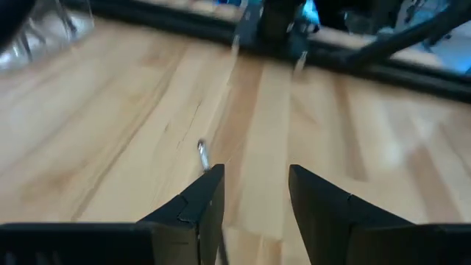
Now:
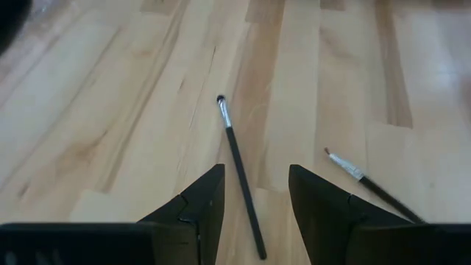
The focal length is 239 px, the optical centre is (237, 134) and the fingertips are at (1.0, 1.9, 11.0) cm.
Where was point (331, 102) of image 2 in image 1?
[299, 156]
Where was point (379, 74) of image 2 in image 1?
[339, 139]
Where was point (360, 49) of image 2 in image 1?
[323, 118]
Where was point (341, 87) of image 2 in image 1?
[308, 145]
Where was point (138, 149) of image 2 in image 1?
[116, 181]
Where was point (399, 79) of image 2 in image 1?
[356, 144]
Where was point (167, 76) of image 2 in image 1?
[153, 120]
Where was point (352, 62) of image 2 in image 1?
[316, 128]
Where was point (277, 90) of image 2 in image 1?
[252, 143]
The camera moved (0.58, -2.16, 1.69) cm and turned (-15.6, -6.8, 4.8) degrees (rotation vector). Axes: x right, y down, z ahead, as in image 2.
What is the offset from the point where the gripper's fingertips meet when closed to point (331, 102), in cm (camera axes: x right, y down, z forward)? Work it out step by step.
In image 1: (299, 156)
Lens distortion: small
With the camera's turn undone = (299, 156) rotated by (15.6, 6.8, -4.8) degrees = (331, 83)
Parallax in y = 83 − 102 = -19 px
Pixels from centre = 83 − 134 = -51 px
Depth = (focal length × move down − pixels from centre × move ahead) ÷ parallax = (239 × (-2.16) − (-51) × 1.69) ÷ (-19) = (-516.24 − (-86.19)) ÷ (-19) = -430.05 ÷ (-19) = 22.6 cm
Right of the camera = (x − centre x) × depth ÷ focal length = (331 − 237) × 22.6 ÷ 239 = 8.9 cm
Down from the camera = (y − centre y) × depth ÷ focal length = (102 − 134) × 22.6 ÷ 239 = -3.0 cm
Offset = (right, down, depth) − fingertips = (8.9, -3.0, 22.6) − (1.0, 1.9, 11.0) = (7.9, -4.9, 11.6) cm
Would closing now pinch that exact spot? no
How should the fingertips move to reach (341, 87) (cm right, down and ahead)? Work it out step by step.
In image 1: (308, 145)
Lens distortion: small
With the camera's turn undone = (308, 145) rotated by (15.6, 6.8, -4.8) degrees = (341, 70)
Parallax in y = 70 − 87 = -17 px
Pixels from centre = 70 − 134 = -64 px
Depth = (focal length × move down − pixels from centre × move ahead) ÷ parallax = (239 × (-2.16) − (-64) × 1.69) ÷ (-17) = (-516.24 − (-108.16)) ÷ (-17) = -408.08 ÷ (-17) = 24.0 cm
Right of the camera ≈ 10.6 cm
Down from the camera ≈ -4.7 cm
Offset = (right, down, depth) − fingertips = (10.6, -4.7, 24.0) − (1.0, 1.9, 11.0) = (9.6, -6.6, 13.0) cm
Would closing now pinch that exact spot? no
